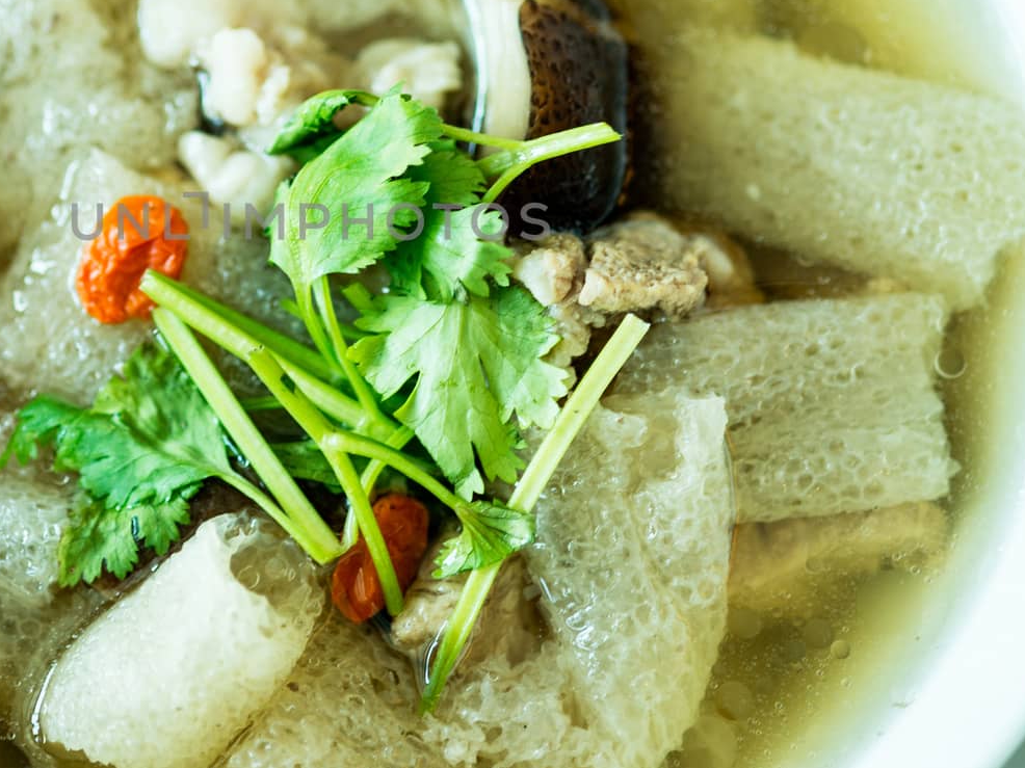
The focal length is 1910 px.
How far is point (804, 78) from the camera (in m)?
0.223
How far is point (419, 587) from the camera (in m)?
0.200
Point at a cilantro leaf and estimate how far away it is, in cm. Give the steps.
Location: (126, 460)
Edge pixels: (70, 584), (174, 358)
Apparent size = √((174 − 70)² + (584 − 358)²) = 249 px
True size ≈ 2.6 cm
Depth = focal length × true size ÷ apparent size = 1910 × 2.6 ÷ 249 = 19.9 cm
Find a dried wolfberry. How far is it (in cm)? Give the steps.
Location: (129, 258)
Edge pixels: (90, 316), (165, 202)
Apparent size = √((165 − 90)² + (316 − 202)²) = 136 px
True size ≈ 1.5 cm
Depth = focal length × true size ÷ apparent size = 1910 × 1.5 ÷ 136 = 21.1 cm
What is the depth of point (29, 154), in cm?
22.1
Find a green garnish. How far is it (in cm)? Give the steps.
Location: (356, 369)
Edge pixels: (61, 579), (614, 140)
Apparent size = √((614 − 61)² + (579 − 140)²) = 706 px
True size ≈ 7.1 cm
Depth = focal length × true size ÷ apparent size = 1910 × 7.1 ÷ 706 = 19.2 cm
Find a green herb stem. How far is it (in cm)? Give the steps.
Location: (528, 499)
Edge pixels: (422, 709), (631, 316)
Apparent size = √((631 − 422)² + (709 − 316)²) = 445 px
True size ≈ 4.5 cm
Depth = focal length × true size ÷ apparent size = 1910 × 4.5 ÷ 445 = 19.3 cm
